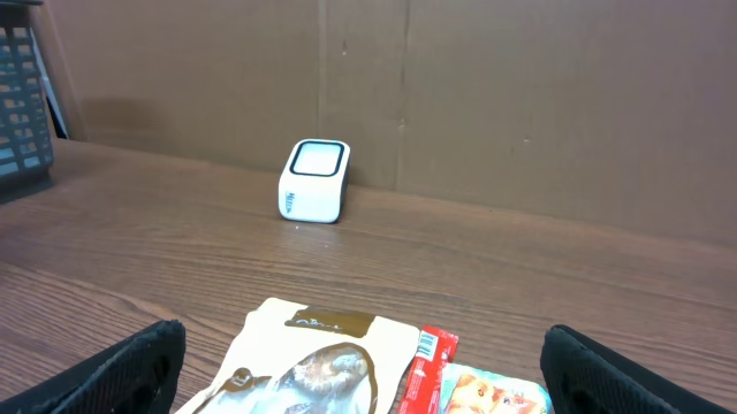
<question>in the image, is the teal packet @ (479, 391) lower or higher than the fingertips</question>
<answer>lower</answer>
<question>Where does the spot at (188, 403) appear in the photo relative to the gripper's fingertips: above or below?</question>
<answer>below</answer>
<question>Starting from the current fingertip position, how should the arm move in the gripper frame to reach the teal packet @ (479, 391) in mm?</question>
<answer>right: 72 mm, then down: 136 mm, then forward: 95 mm</answer>
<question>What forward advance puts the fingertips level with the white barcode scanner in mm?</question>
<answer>about 411 mm</answer>
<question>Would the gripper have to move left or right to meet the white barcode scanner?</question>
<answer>left</answer>
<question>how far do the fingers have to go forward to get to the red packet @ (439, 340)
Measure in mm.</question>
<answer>about 179 mm</answer>
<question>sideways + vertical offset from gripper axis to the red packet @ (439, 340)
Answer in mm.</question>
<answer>right: 64 mm, then down: 175 mm</answer>
